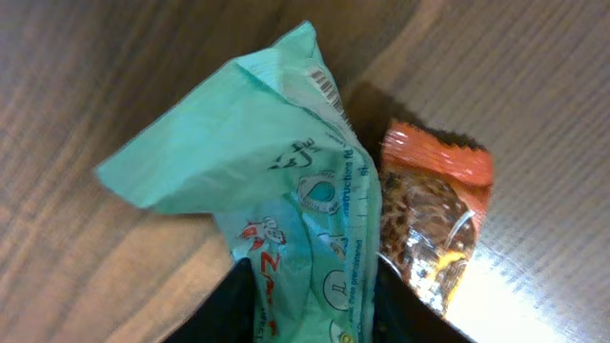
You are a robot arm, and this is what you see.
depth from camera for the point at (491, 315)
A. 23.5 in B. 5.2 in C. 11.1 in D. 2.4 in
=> B.
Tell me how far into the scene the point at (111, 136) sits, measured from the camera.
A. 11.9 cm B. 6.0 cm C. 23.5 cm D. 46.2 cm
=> A.
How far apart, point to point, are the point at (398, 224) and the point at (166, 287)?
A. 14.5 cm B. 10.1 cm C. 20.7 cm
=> B.
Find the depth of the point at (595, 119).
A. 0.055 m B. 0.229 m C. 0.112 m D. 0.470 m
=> C.
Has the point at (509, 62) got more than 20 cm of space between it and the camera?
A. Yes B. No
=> B.
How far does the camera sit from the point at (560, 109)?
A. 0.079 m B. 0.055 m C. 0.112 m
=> C.
